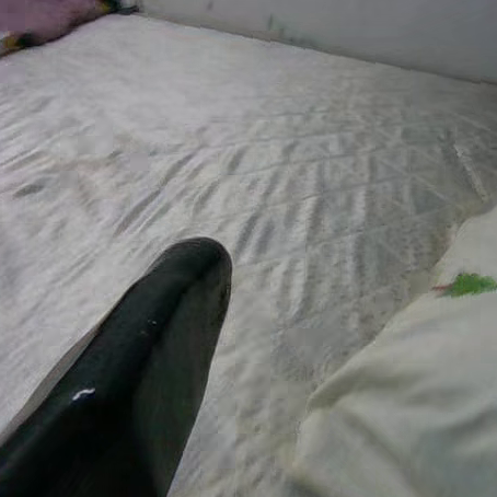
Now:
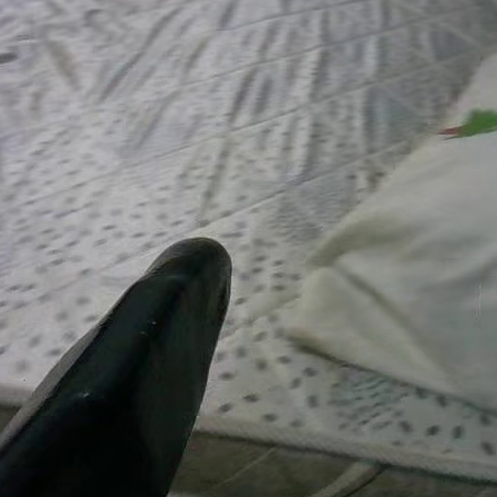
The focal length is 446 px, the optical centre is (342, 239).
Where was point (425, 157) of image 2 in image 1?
[419, 310]
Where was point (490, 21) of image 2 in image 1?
[461, 180]
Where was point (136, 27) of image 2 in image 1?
[154, 168]
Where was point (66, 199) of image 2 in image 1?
[74, 330]
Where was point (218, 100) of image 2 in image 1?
[224, 238]
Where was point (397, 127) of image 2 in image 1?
[385, 272]
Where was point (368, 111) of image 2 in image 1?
[359, 255]
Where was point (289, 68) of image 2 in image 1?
[288, 213]
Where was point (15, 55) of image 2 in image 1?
[42, 187]
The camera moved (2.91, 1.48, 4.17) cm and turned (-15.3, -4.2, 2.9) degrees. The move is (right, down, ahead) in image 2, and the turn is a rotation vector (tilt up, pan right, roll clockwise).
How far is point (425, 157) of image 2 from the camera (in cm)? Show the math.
In image 1: (419, 310)
Lens distortion: small
With the camera's turn undone = (419, 310) rotated by (15.3, 4.2, -2.9) degrees = (453, 185)
Disparity in x = 453 - 425 = 28 px
Pixels from centre = 453 - 342 = 111 px
Depth = (focal length * move right - pixels from centre * move ahead) / disparity = (446 * 2.91 - 111 * 4.17) / 28 = (1297.86 - 462.87) / 28 = 834.99 / 28 = 29.8 cm
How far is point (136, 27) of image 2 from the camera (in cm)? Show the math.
In image 1: (154, 168)
Lens distortion: small
With the camera's turn undone = (154, 168) rotated by (15.3, 4.2, -2.9) degrees = (172, 51)
Disparity in x = 172 - 136 = 36 px
Pixels from centre = 172 - 342 = -170 px
Depth = (focal length * move right - pixels from centre * move ahead) / disparity = (446 * 2.91 - (-170) * 4.17) / 36 = (1297.86 - (-708.9)) / 36 = 2006.76 / 36 = 55.7 cm
